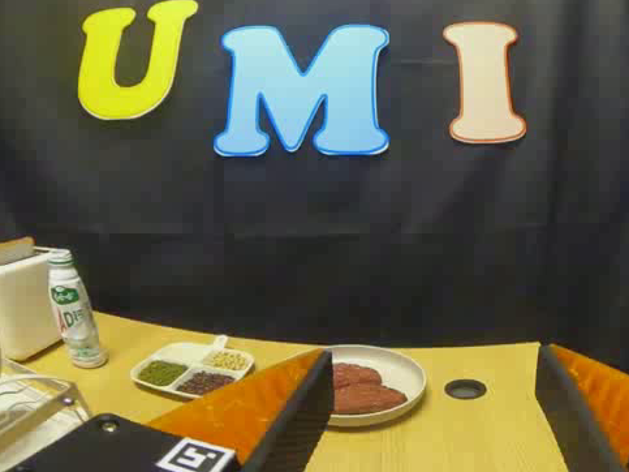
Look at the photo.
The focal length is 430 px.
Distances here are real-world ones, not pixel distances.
Find the distance between point column 177, row 223 and point column 212, row 346. Tell me briefly.
My estimate is 32.3 centimeters.
What distance separates point column 378, row 249 from the camera? Tell me briefly.
About 83.9 centimeters from the camera.
Point column 123, row 168 is how far from the camera? Tell me briefly.
It's about 85.7 centimeters away.
What's the range from the camera to point column 212, row 346? Tell me briefly.
It's roughly 66.3 centimeters from the lens.
What's the distance to point column 177, row 223 from the camera position? Tell me briefly.
Depth: 86.4 centimeters.
